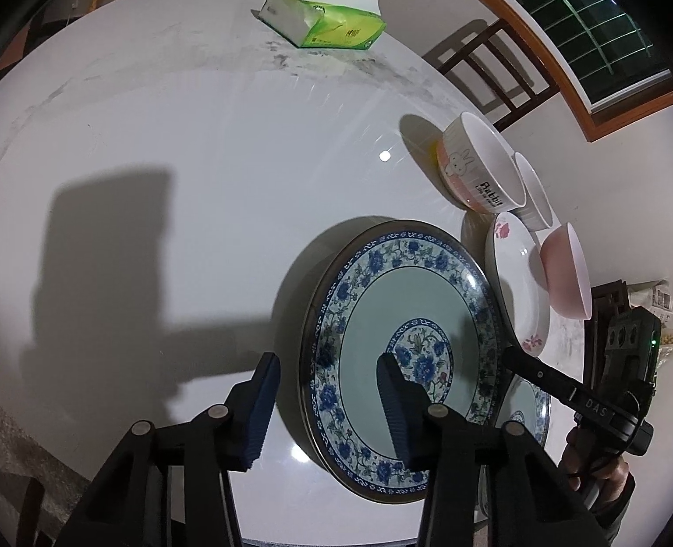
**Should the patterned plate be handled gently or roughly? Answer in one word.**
Gently

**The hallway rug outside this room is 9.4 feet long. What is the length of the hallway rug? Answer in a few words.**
9.4 feet

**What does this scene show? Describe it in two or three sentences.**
A glossy white table with a curved edge holds a large plate with a blue floral pattern, along with several bowls and other dishes. A green and white package sits near the far edge, and a wooden chair stands beyond the table. Black gripper jaws reach in from the bottom, while a hand holds another black device at the right.

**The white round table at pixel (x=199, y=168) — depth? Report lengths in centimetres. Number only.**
14.2

